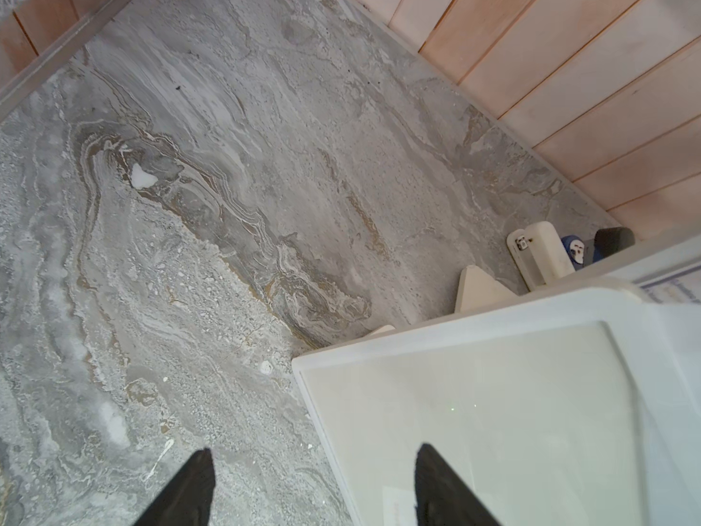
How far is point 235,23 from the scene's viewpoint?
12.51 inches

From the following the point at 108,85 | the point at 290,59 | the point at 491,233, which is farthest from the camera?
the point at 491,233

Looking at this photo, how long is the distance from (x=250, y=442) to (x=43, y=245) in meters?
0.207

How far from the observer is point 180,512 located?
0.065 meters

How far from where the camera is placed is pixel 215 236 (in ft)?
0.860

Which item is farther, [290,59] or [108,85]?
[290,59]

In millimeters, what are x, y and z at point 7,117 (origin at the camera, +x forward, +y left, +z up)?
(220, 262, 105)

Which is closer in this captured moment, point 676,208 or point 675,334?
point 675,334

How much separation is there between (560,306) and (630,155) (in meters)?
0.458

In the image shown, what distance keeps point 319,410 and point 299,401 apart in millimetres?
21

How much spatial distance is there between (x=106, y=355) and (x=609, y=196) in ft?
1.995

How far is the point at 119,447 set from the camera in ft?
0.664

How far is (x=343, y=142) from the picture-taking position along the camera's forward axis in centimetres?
33.6

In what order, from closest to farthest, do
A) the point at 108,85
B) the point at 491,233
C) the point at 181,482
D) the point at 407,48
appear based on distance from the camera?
1. the point at 181,482
2. the point at 108,85
3. the point at 491,233
4. the point at 407,48

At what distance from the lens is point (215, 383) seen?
23.6 cm

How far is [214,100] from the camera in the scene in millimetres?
290

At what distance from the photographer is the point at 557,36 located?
1.186 feet

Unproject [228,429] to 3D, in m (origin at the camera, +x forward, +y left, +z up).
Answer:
(0.233, 0.095, -0.121)

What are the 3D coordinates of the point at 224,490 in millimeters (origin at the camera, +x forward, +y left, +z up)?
(222, 94, -159)

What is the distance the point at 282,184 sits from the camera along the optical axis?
0.297 metres

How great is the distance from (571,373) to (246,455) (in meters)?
0.223

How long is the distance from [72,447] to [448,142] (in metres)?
0.436

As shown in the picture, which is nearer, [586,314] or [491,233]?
[586,314]
